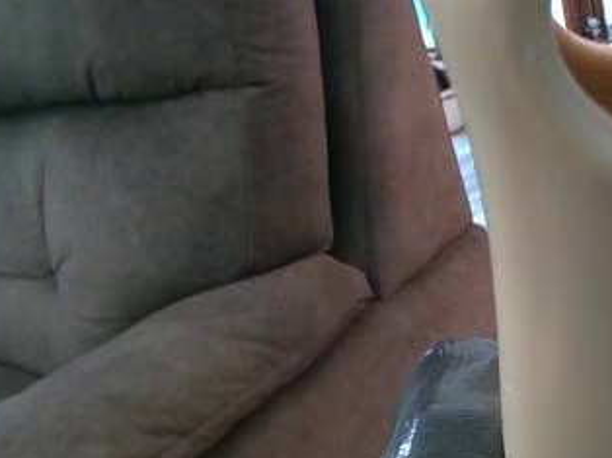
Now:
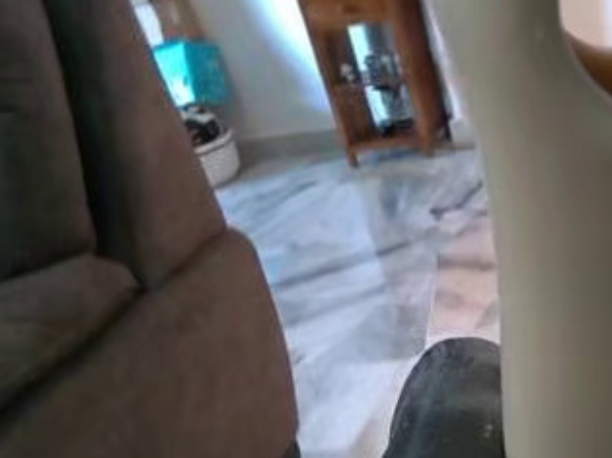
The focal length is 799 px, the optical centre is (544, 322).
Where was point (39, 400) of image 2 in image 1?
[256, 433]
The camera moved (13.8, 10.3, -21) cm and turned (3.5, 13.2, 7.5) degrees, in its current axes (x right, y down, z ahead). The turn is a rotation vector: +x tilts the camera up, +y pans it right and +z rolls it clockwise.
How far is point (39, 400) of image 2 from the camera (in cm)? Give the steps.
Match in image 1: (256, 433)
Lens distortion: small
Without the rotation = (256, 433) rotated by (-3.5, -13.2, -7.5) degrees = (43, 555)
Parallax in y = 555 - 400 = 155 px
Pixels from centre = 555 - 322 = 233 px
Depth = (focal length × move down - pixels from centre × move ahead) / parallax = (799 × 10.3 - 233 × (-21)) / 155 = (8229.7 - (-4893)) / 155 = 13122.7 / 155 = 84.7 cm
